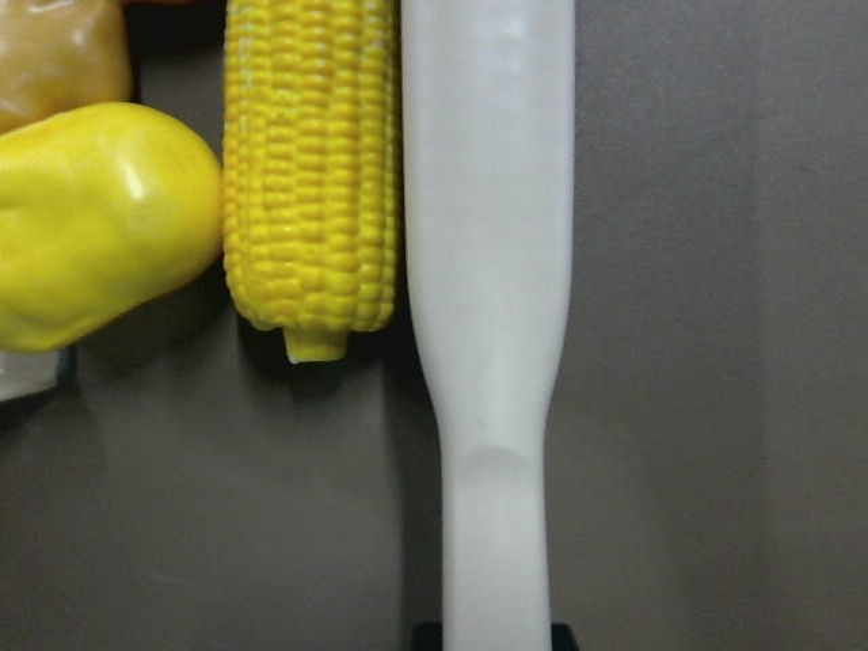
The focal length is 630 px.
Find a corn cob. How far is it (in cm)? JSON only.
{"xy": [312, 176], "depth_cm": 15.8}
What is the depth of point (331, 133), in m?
0.16
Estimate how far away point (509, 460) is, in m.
0.13
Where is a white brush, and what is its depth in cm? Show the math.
Pixel: (490, 270)
Endpoints: (414, 325), (566, 325)
Size in the image = 566 − 414 = 152 px
Real size ≈ 3.3 cm
Distance from the camera = focal length × real size ÷ size in the image = 630 × 3.3 ÷ 152 = 13.7 cm
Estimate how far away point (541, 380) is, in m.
0.13
